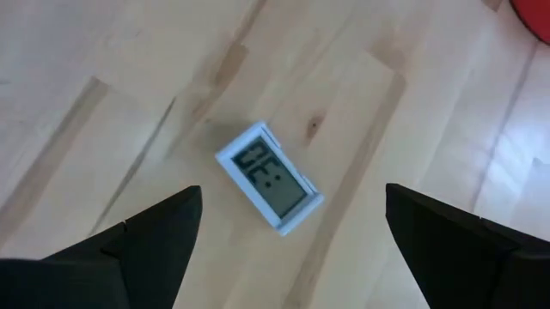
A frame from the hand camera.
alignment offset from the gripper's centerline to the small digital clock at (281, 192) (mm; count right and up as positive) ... [-6, -25]
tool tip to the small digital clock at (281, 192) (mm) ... 58
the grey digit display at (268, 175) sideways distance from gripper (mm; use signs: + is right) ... -13
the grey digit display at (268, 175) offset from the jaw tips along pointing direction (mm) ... 54
